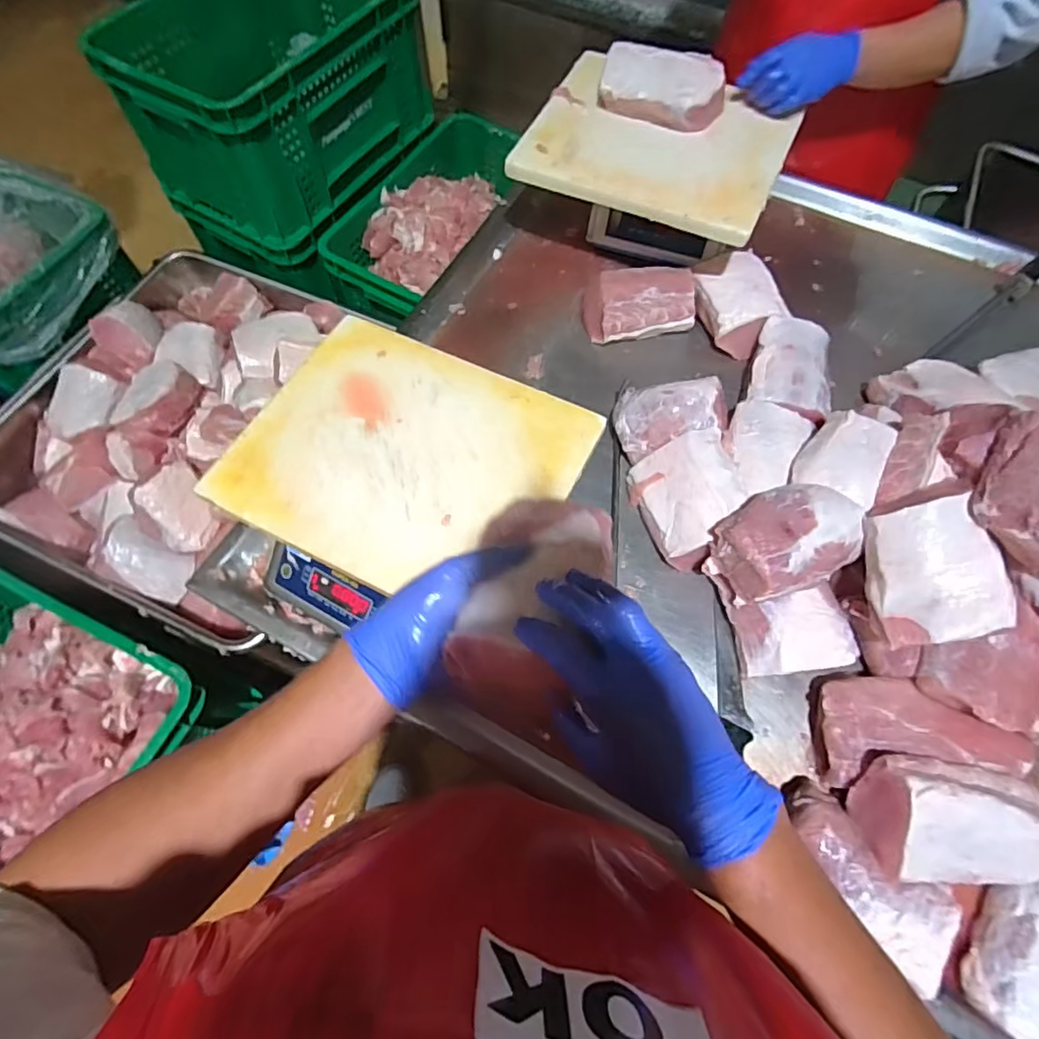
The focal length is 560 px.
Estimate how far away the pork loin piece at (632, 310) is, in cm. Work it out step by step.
Opposite edges: (582, 310), (695, 293)
True size ≈ 18.3 cm
Size in the image = √((695 - 582)² + (310 - 293)²) = 114 px
Depth = focal length · true size / size in the image = 560 · 18.3 / 114 = 89.9 cm
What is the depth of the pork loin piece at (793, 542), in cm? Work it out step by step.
Opposite edges: (703, 567), (863, 515)
True size ≈ 20.0 cm
Size in the image = √((863 - 703)² + (567 - 515)²) = 168 px
Depth = focal length · true size / size in the image = 560 · 20.0 / 168 = 66.7 cm
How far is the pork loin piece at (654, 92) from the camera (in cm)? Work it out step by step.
Opposite edges: (600, 79), (724, 99)
True size ≈ 18.6 cm
Size in the image = √((724 - 600)² + (99 - 79)²) = 126 px
Depth = focal length · true size / size in the image = 560 · 18.6 / 126 = 82.7 cm
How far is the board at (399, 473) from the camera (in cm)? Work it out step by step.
Opposite edges: (299, 366), (564, 498)
True size ≈ 34.1 cm
Size in the image = √((564 - 299)² + (498 - 366)²) = 296 px
Depth = focal length · true size / size in the image = 560 · 34.1 / 296 = 64.5 cm
